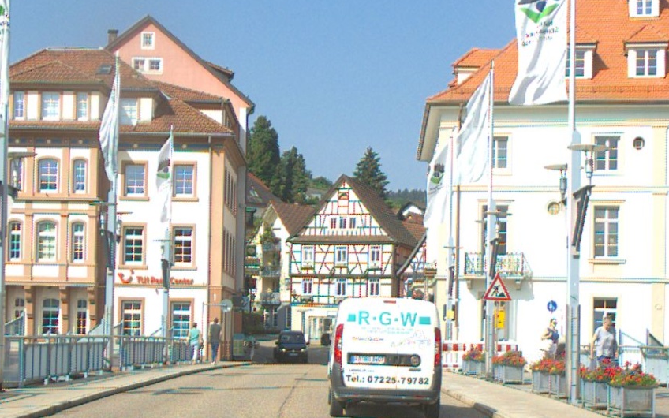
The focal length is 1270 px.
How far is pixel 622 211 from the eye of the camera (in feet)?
170

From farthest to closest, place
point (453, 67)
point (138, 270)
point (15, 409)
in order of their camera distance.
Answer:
point (138, 270) > point (453, 67) > point (15, 409)

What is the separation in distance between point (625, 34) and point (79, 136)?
2621 centimetres

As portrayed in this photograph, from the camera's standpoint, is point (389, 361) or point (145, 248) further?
point (145, 248)

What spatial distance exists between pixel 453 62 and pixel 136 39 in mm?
22204

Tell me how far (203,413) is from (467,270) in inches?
1360

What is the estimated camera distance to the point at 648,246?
51511mm

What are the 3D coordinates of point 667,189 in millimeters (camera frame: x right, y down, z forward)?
(13475, -731, 51574)

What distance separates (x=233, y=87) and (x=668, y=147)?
29.0 m

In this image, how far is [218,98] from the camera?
218 feet

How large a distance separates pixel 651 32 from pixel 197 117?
2281cm

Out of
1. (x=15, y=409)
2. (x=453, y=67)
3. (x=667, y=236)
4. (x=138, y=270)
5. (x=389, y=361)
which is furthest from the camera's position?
(x=138, y=270)

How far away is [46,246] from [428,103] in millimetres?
20963

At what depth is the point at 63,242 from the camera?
2442 inches

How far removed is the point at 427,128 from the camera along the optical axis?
193ft

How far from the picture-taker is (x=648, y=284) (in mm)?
51340

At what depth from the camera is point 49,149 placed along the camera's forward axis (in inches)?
2464

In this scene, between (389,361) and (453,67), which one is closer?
(389,361)

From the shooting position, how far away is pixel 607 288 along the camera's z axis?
51.6 metres

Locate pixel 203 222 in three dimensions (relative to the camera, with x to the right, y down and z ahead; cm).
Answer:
(-640, 61, 6278)

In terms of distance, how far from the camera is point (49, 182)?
2462 inches

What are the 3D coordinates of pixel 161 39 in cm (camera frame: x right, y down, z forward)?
(-980, -908, 7286)

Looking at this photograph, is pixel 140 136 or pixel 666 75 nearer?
pixel 666 75
